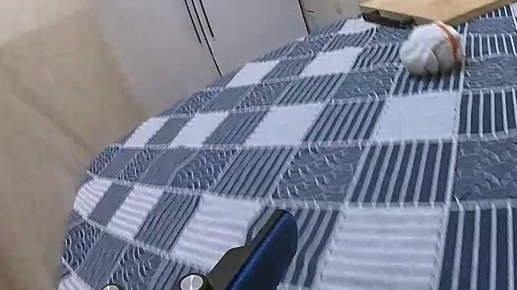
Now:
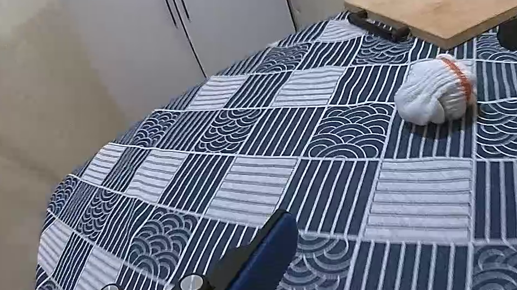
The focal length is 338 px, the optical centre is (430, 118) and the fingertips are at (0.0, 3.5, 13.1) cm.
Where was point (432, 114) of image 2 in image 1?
[428, 61]
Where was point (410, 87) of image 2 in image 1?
[410, 43]
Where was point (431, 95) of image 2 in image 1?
[426, 46]
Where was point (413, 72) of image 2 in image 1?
[413, 34]
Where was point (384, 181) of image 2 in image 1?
[389, 111]
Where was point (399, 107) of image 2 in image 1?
[402, 60]
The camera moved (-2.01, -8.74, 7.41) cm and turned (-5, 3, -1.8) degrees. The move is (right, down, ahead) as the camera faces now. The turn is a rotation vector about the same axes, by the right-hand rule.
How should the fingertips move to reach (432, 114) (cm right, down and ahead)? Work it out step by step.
Same point in image 1: (428, 61)
Lens distortion: small
Corrected for the turn = (428, 61) rotated by (5, -3, 1.8) degrees = (412, 30)
Shift in y = 30 - 114 = -84 px
Pixels from centre = 30 - 118 = -88 px
Depth = (focal length * move down - pixels from centre * move ahead) / shift = (338 * (-8.74) - (-88) * 7.41) / (-84) = (-2954.12 - (-652.08)) / (-84) = -2302.04 / (-84) = 27.4 cm
Right of the camera = (x - centre x) * depth / focal length = (432 - 430) * 27.4 / 338 = 0.2 cm
Down from the camera = (y - centre y) * depth / focal length = (114 - 118) * 27.4 / 338 = -0.3 cm
From the fingertips = (right, down, depth) - fingertips = (0.2, -0.3, 27.4) - (0.0, 3.5, 13.1) = (0.2, -3.8, 14.3) cm
Is that point where the fingertips would close? no
